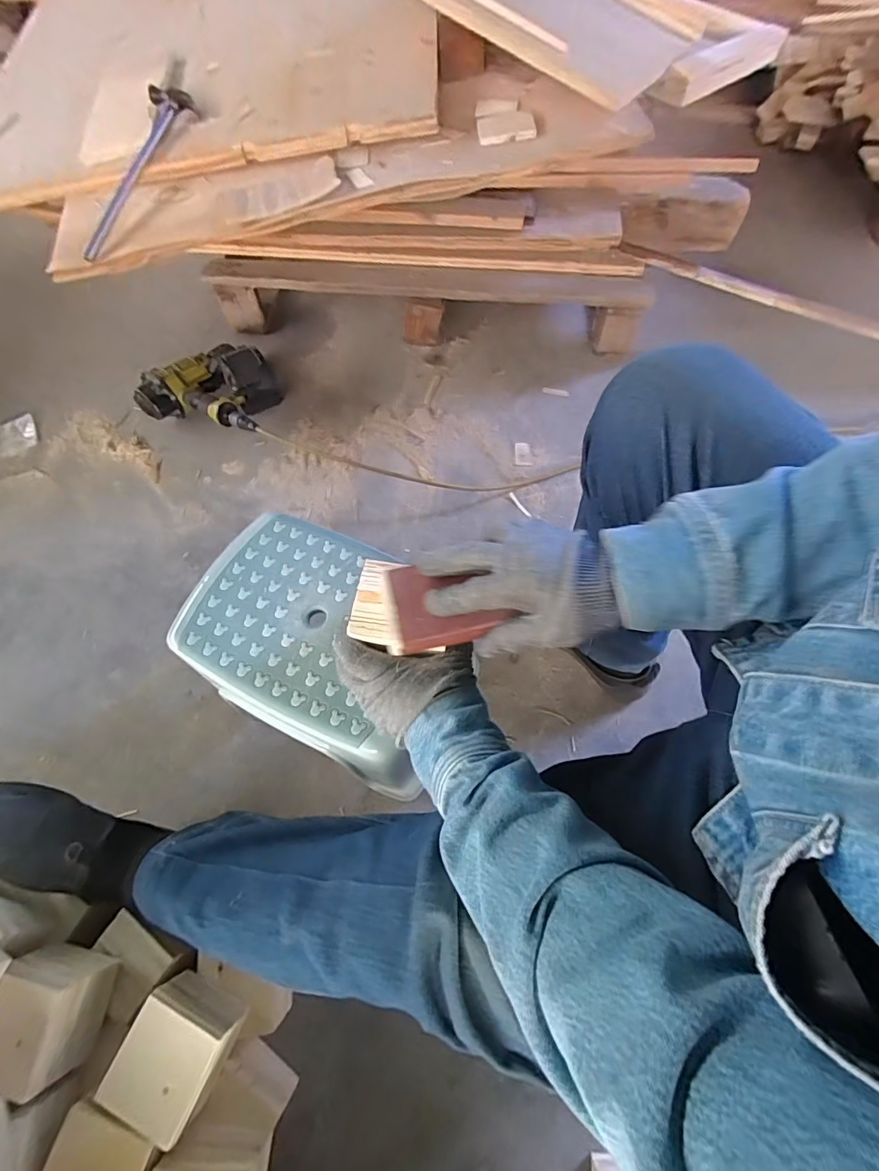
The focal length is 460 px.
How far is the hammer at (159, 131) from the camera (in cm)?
79.9
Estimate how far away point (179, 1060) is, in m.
0.471
